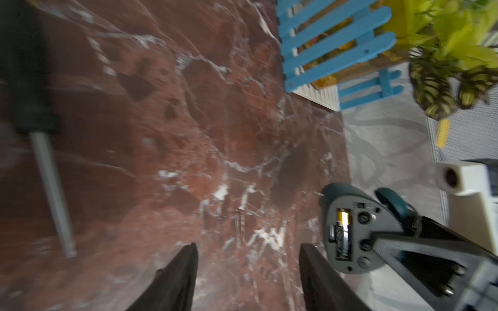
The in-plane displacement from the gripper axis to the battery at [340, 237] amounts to 10.4 cm to the right and 7.7 cm down.
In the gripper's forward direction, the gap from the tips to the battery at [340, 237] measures 7.3 cm.
